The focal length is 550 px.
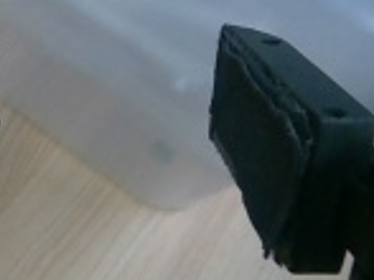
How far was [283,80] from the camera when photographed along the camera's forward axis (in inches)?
3.72

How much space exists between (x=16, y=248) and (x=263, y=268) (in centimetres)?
11.9

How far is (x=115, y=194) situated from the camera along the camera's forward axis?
27.3 cm

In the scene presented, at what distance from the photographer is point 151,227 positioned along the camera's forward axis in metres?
0.274

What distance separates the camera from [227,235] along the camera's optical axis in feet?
0.938

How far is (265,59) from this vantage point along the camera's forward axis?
0.101m

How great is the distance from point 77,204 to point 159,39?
0.123 meters

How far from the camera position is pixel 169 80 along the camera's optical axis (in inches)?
6.80

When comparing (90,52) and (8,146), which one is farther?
(8,146)

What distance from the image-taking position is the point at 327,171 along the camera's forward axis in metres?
0.086

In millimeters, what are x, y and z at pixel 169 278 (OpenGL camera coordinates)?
(-10, -64, -270)

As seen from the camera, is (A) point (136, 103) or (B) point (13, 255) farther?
(B) point (13, 255)

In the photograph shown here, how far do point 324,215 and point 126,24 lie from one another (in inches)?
3.86

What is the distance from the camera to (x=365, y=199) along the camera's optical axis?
8.6 centimetres

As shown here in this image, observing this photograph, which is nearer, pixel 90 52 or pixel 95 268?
pixel 90 52

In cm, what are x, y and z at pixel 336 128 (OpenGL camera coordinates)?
(2.0, 0.2, -8.4)

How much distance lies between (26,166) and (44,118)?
2.6 cm

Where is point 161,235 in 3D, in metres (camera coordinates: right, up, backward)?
(-0.013, -0.045, -0.275)

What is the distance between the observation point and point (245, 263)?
11.21 inches

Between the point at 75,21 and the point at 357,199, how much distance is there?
0.365 ft
